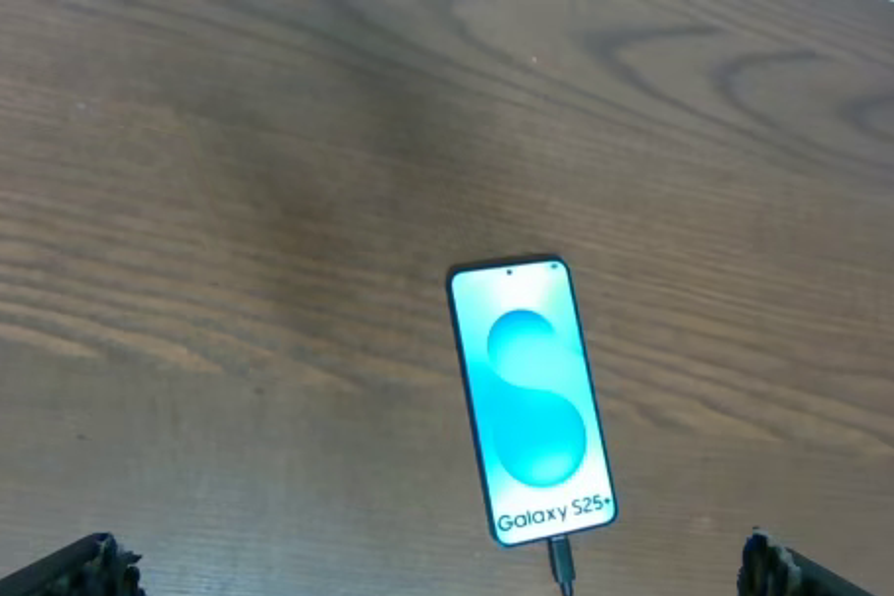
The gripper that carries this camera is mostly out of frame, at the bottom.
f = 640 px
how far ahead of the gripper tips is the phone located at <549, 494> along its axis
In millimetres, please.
Approximately 216 millimetres.
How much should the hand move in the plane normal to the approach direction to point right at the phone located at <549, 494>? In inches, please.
It's 2.3 inches right and 6.1 inches down in the gripper's frame.
